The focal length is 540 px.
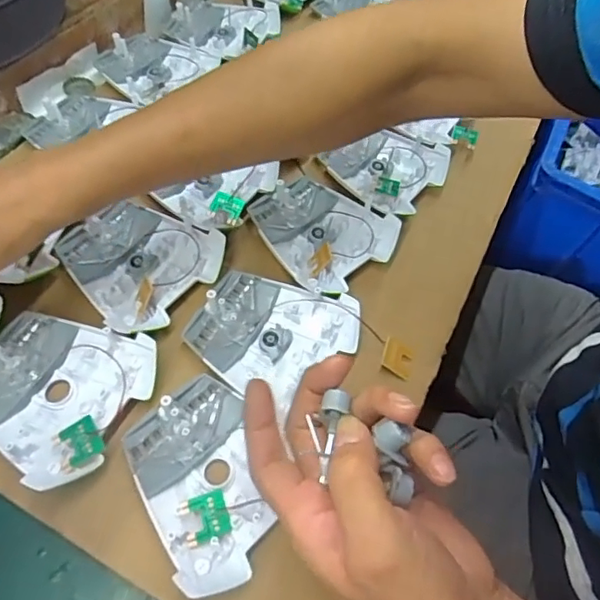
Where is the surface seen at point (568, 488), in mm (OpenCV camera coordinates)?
(217, 148, 448)

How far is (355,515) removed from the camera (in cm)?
24.4

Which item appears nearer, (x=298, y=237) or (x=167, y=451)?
(x=167, y=451)

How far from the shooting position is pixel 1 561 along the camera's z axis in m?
0.339

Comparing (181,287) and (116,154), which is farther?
(181,287)

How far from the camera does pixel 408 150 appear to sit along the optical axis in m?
0.491

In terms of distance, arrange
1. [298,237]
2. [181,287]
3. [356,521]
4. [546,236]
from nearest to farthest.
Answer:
[356,521] < [181,287] < [298,237] < [546,236]

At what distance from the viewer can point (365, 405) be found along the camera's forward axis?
0.299m

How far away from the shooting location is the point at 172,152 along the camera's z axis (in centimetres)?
30.0

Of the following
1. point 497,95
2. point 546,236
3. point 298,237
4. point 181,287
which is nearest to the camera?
point 497,95

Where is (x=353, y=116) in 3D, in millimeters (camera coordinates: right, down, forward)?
(33, -110, 311)

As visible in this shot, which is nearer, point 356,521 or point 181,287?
point 356,521

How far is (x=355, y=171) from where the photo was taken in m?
0.494

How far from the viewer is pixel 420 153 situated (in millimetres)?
489

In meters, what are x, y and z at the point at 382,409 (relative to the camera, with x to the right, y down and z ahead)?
(0.044, 0.054, 0.285)

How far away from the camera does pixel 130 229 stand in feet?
1.388

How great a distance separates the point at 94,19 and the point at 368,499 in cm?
49.7

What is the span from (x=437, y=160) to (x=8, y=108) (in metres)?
0.390

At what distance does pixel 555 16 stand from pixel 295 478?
0.882 feet

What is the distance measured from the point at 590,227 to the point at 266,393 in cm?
52.6

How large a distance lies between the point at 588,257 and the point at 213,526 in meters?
0.586

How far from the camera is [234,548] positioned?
330 millimetres

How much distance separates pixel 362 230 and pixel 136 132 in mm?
210
